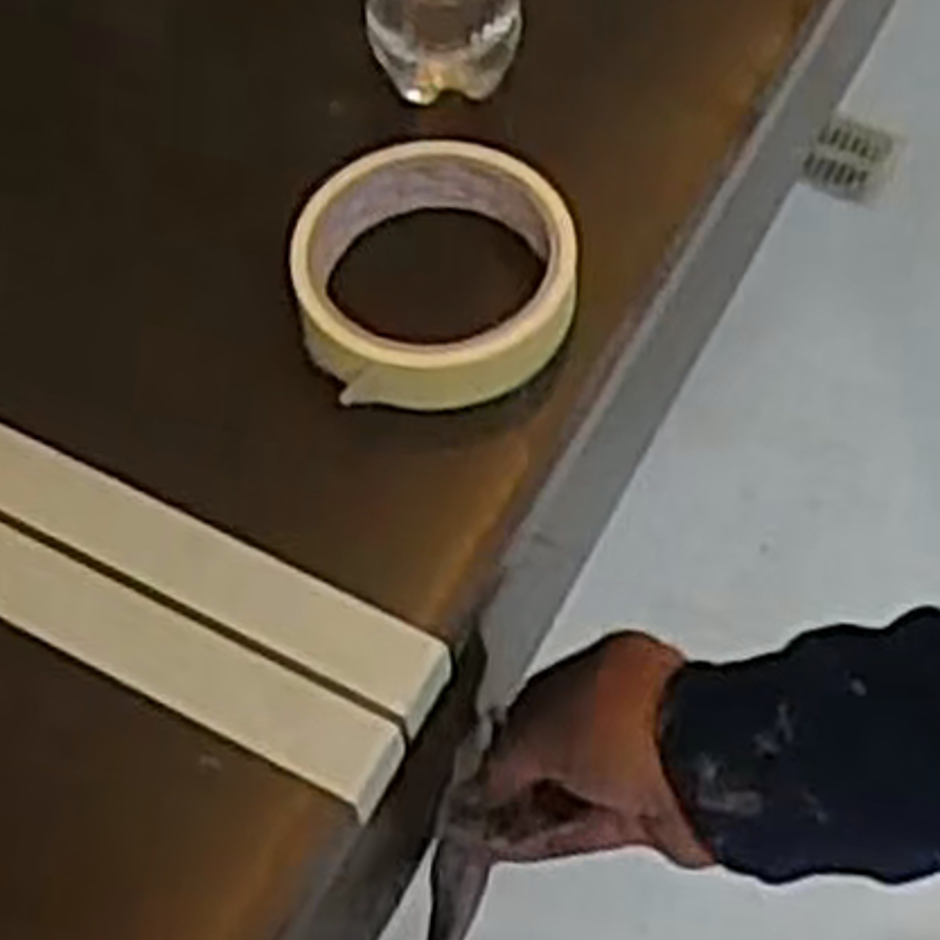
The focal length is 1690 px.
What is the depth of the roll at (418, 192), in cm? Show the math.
Edges: (288, 276), (578, 276)
Real size ~ 9.5 cm
Size in pixels = 578 - 288 = 290 px
Depth = focal length * real size / size in pixels = 1690 * 9.5 / 290 = 55.4 cm
